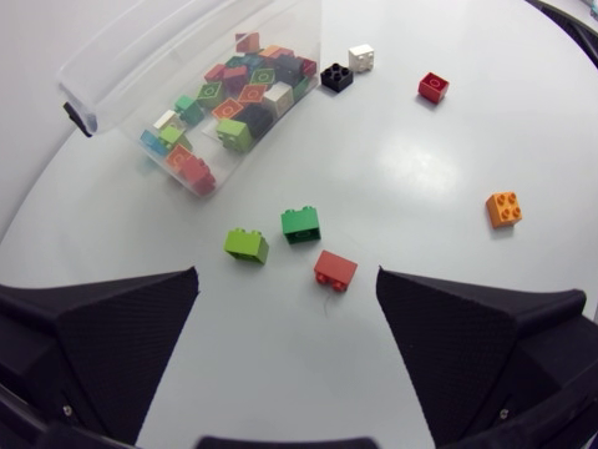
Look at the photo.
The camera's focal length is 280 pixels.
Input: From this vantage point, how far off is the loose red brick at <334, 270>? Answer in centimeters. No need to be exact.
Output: approximately 23 cm
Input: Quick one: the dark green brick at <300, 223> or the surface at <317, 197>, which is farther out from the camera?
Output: the surface at <317, 197>
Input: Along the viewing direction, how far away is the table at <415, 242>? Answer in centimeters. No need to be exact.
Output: approximately 26 cm
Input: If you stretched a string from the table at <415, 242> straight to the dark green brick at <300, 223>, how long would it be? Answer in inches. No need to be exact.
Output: approximately 4 in
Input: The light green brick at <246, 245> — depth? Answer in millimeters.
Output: approximately 244 mm
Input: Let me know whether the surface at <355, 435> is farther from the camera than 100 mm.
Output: yes
